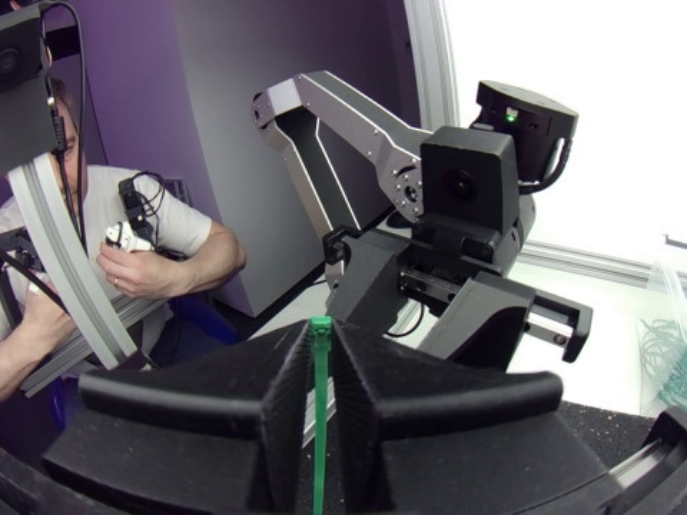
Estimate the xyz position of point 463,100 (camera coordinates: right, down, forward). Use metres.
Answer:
(0.254, -0.321, 0.589)

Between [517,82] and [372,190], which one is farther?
[372,190]

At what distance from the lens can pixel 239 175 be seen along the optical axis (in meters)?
1.40

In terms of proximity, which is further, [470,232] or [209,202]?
[209,202]

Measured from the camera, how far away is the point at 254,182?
1.48 metres

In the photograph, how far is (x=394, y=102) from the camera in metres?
2.34

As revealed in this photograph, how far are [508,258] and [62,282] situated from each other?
0.26m

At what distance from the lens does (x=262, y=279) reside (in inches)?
65.69

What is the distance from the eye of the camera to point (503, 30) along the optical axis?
18.08 inches

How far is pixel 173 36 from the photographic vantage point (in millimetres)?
953

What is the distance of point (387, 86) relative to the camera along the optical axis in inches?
87.14

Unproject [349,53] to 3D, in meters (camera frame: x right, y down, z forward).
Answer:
(0.058, -1.305, 1.797)

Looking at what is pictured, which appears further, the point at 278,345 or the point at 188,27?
the point at 188,27

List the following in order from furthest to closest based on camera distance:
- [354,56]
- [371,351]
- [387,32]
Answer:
[387,32] > [354,56] > [371,351]

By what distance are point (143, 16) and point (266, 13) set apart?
24.15 inches

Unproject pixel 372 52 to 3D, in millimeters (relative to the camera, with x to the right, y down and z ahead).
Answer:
(230, -1457, 1984)

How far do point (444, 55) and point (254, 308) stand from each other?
1478mm

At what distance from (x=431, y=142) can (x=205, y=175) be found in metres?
1.33

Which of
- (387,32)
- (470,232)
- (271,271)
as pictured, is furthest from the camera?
(387,32)

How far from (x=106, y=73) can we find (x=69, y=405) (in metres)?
1.96

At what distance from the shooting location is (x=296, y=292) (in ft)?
6.35

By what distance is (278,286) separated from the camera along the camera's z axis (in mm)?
1783

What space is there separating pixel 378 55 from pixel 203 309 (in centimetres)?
206.6
